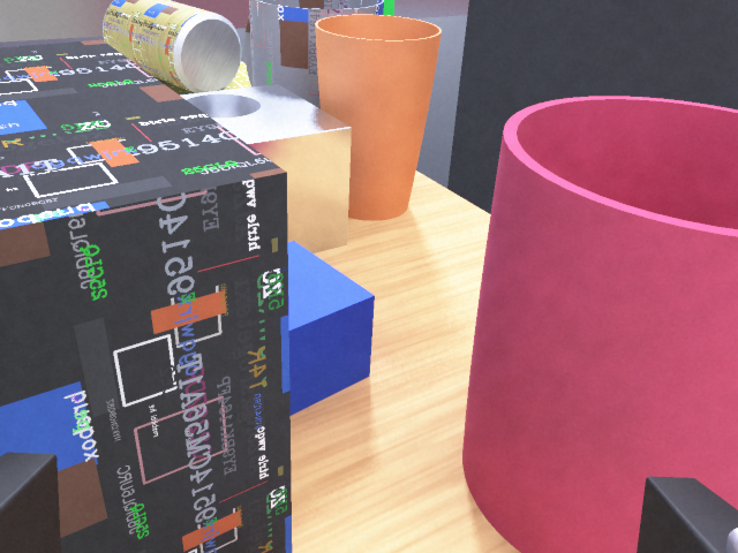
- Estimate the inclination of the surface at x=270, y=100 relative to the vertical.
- approx. 90°
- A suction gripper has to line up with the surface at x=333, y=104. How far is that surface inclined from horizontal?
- approx. 85°
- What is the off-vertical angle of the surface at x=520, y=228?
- approx. 0°
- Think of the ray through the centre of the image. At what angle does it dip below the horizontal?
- approx. 31°
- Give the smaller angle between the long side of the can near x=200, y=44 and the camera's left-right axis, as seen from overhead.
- approx. 44°
